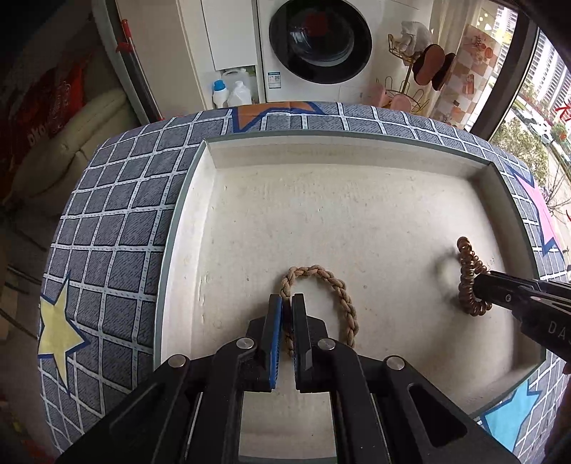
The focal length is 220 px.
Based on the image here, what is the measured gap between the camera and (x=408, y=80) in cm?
85.7

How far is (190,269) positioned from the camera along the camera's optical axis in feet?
0.445

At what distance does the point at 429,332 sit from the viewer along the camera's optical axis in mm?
117

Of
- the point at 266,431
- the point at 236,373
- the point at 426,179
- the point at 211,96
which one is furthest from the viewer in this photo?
the point at 211,96

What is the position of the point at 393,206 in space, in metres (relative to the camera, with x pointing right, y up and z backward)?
(0.084, 0.029, -0.159)

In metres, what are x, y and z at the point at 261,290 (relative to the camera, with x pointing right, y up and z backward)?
(-0.017, -0.029, -0.136)

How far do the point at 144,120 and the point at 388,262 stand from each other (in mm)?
1233

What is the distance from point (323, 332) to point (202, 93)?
1.077 metres

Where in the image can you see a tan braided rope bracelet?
[335, 285]

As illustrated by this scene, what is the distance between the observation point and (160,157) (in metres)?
0.199

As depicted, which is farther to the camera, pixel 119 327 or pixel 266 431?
pixel 119 327

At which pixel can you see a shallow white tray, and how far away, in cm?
(357,154), 16.9 cm

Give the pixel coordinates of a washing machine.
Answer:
(318,43)

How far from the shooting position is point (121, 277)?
144 mm

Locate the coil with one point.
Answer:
(468, 265)

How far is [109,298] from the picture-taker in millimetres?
136

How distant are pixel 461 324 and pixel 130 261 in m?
0.265

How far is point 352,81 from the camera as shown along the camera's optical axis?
0.953 m

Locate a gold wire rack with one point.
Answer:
(411, 72)

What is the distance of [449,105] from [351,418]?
1052 mm

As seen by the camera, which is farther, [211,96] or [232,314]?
[211,96]

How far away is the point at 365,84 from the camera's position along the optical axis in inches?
37.73
